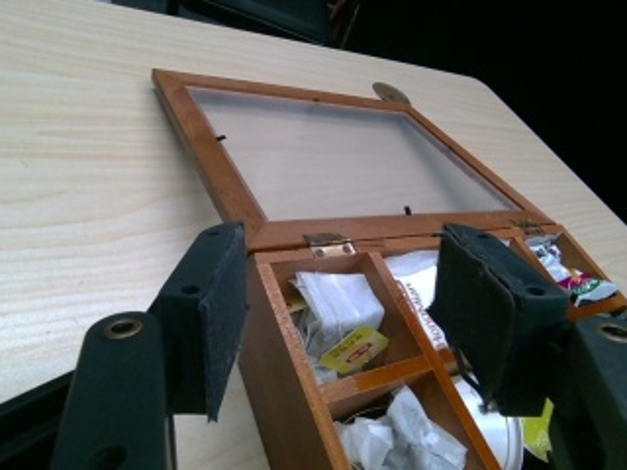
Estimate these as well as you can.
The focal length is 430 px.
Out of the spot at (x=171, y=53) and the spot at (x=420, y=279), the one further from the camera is the spot at (x=171, y=53).
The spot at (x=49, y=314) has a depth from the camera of 182 mm.
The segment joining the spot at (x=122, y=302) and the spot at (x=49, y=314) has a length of 30 mm.
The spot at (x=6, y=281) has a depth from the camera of 183 mm.
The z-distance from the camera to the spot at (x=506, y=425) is 183 mm.
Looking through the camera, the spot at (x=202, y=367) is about 73 mm away.
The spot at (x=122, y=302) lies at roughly 199 mm from the camera.
